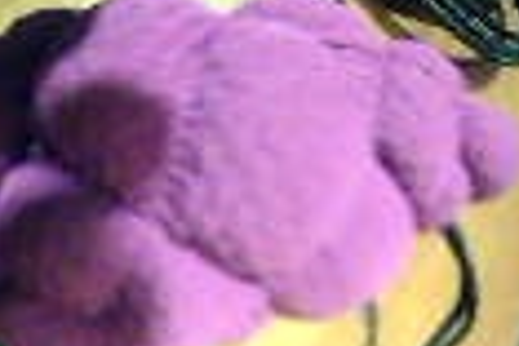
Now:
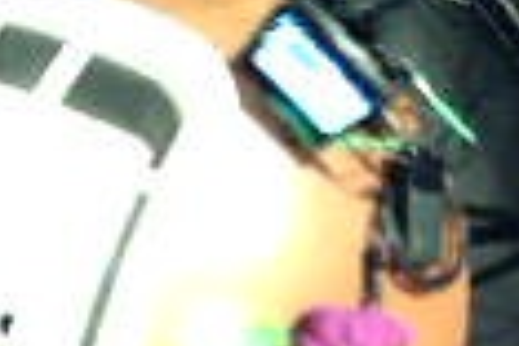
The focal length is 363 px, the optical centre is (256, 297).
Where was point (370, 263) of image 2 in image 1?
out of view
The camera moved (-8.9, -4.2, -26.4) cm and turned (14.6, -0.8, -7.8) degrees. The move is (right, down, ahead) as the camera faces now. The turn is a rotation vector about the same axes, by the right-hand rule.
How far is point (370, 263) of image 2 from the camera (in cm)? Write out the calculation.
Same point in image 1: out of view, so can't triangulate
Estimated depth ~ 38.2 cm
